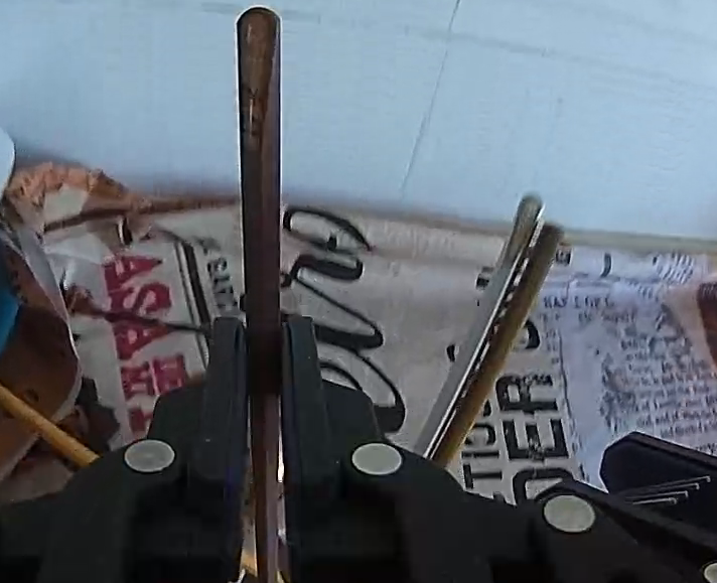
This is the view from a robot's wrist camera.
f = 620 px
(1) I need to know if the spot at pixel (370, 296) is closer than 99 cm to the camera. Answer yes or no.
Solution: yes
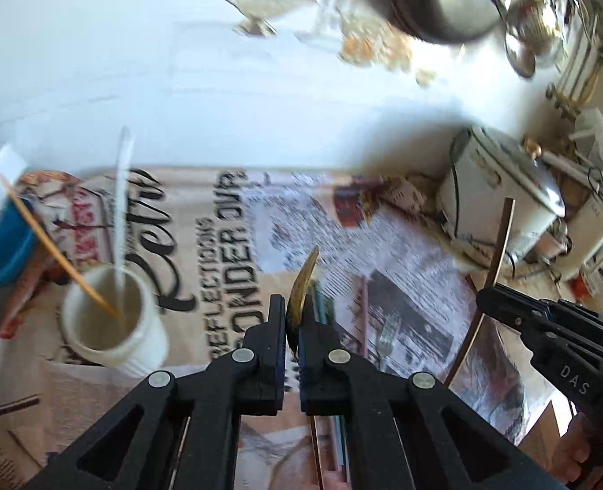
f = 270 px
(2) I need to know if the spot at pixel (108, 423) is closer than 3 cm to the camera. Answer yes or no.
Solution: no
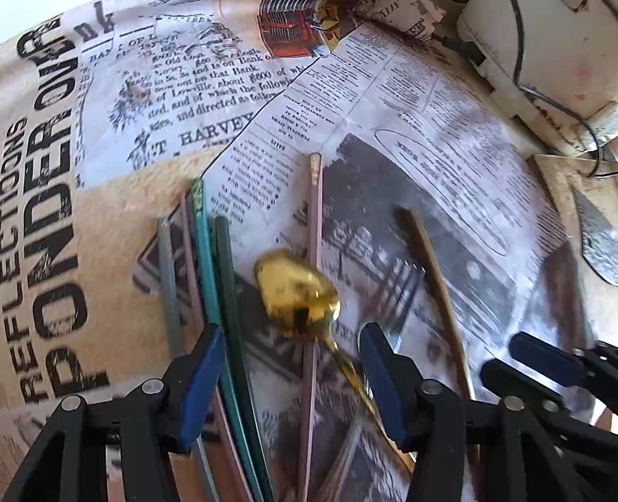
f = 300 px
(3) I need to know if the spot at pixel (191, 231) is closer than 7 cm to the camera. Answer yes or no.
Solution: no
